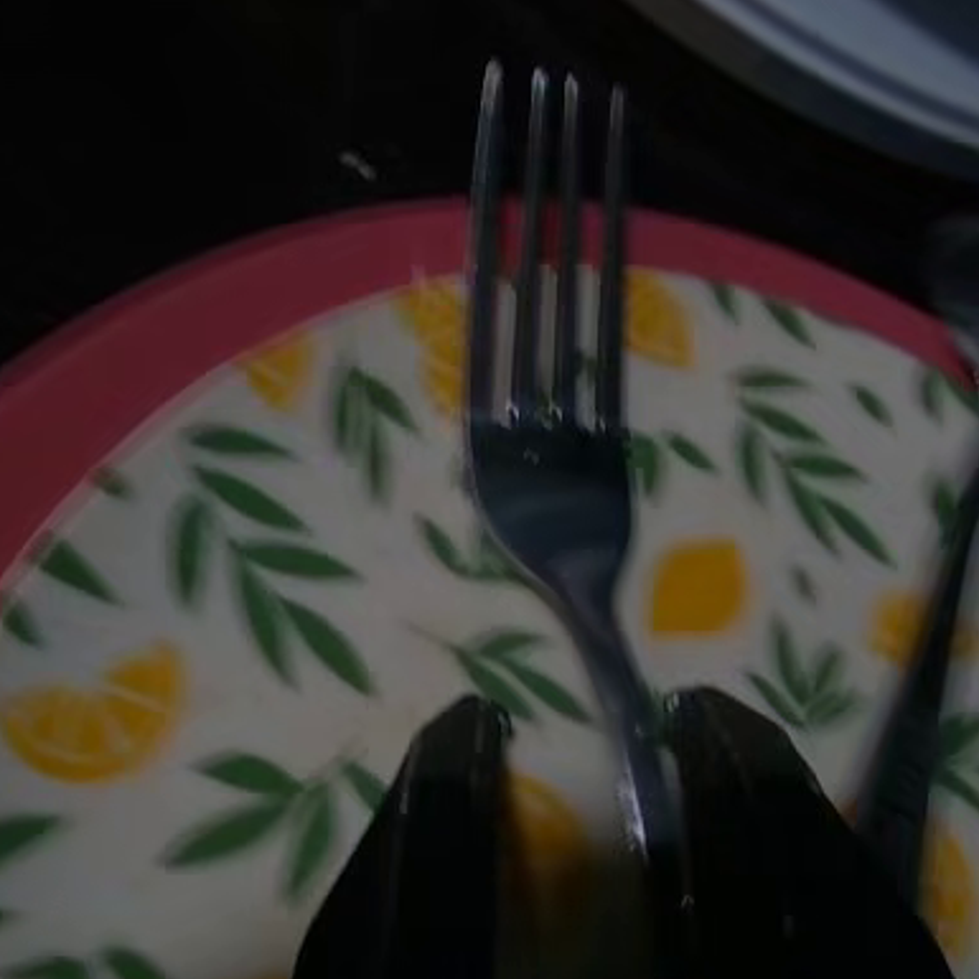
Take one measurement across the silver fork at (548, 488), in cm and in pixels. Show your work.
Actual size ~ 2.0 cm
Opposite edges: (475, 494), (629, 483)
Size in the image = sqrt((629 - 475)**2 + (494 - 483)**2) = 154 px
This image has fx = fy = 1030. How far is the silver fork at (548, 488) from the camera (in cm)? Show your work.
Distance = focal length * actual size / size in the image = 1030 * 2.0 / 154 = 13.4 cm
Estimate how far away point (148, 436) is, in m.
0.112
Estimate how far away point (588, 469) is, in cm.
13.0
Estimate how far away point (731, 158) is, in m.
0.184
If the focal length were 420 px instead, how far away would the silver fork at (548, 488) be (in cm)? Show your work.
Distance = focal length * actual size / size in the image = 420 * 2.0 / 154 = 5.5 cm
